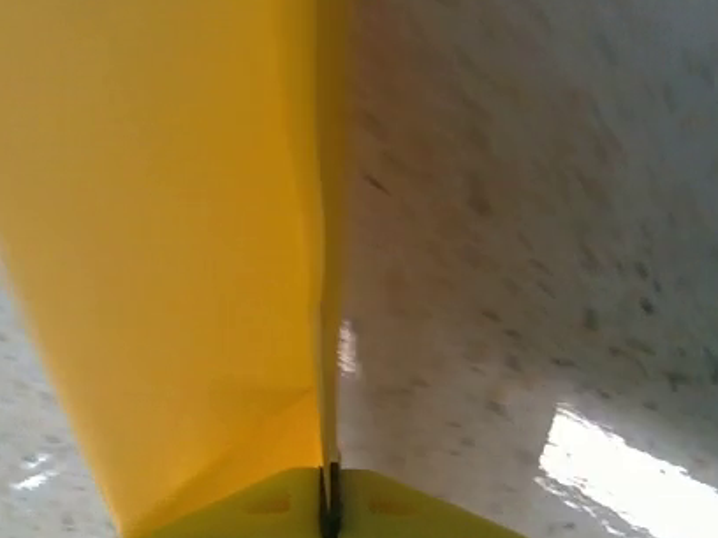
Question: From where this photo was taken, how far away is the surface at x=384, y=498 in centimeters?
Answer: 8.1cm

Question: From the surface at x=324, y=433, how far is the surface at x=701, y=382 in centimeters?
Answer: 7.4cm

Question: Give me the depth of the surface at x=324, y=433. In centimeters, please.
Answer: 14.7cm

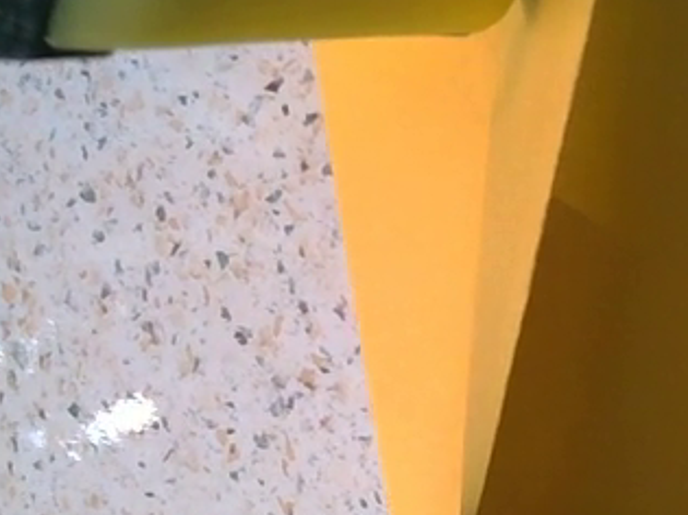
Question: From where this photo was taken, how far away is the surface at x=505, y=129 in centimeters?
Answer: 9.2cm

Question: From the surface at x=540, y=511, how far is the surface at x=88, y=267 in centimeters?
Answer: 9.6cm

Question: Give me the depth of the surface at x=540, y=511. In centimeters, please.
Answer: 9.8cm

